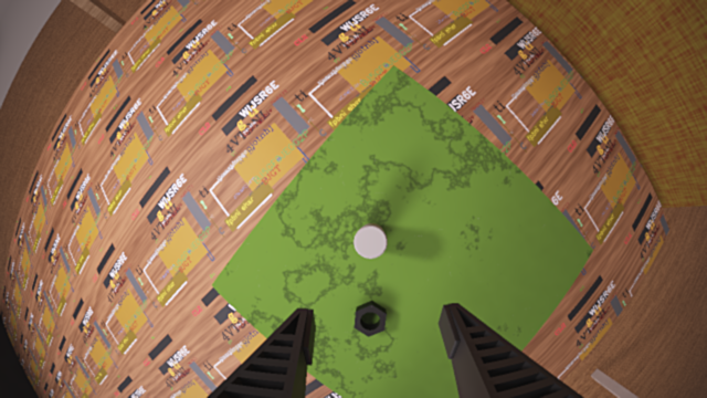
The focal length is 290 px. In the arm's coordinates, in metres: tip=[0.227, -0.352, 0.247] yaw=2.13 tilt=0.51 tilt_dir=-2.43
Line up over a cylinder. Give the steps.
Cylinder: pixel (370, 241)
Going straight down, the gripper lands at: (377, 254)
Gap right in the picture: about -0.006 m
Gap up in the picture: about 0.012 m
Picture right, in the arm's axes = (cos(yaw), sin(yaw)) = (cos(2.13), sin(2.13)) = (-0.531, 0.848)
Picture up, in the arm's axes = (-sin(yaw), cos(yaw)) = (-0.848, -0.531)
Move = gap right * picture right + gap up * picture up = -0.006 * (-0.531, 0.848) + 0.012 * (-0.848, -0.531) = (-0.007, -0.011) m
Goal = tip + move = (0.227, -0.352) + (-0.007, -0.011) = (0.220, -0.363) m
Length of the move = sqrt((-0.007)^2 + (-0.011)^2) = 0.013 m
Lined up already (within 0.02 m)? 0.013 < 0.02, so yes
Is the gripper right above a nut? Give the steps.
Nut: pixel (370, 327)
Going straight down, the gripper lands at: (377, 254)
Gap right in the picture: about -0.007 m
Gap up in the picture: about -0.106 m
Picture right, in the arm's axes = (cos(yaw), sin(yaw)) = (cos(2.13), sin(2.13)) = (-0.531, 0.848)
Picture up, in the arm's axes = (-sin(yaw), cos(yaw)) = (-0.848, -0.531)
Move = gap right * picture right + gap up * picture up = -0.007 * (-0.531, 0.848) + (-0.106) * (-0.848, -0.531) = (0.094, 0.050) m
Goal = tip + move = (0.227, -0.352) + (0.094, 0.050) = (0.321, -0.302) m
Length of the move = sqrt(0.094^2 + 0.050^2) = 0.106 m
Lined up (within 0.02 m)? 0.106 >= 0.02, so no
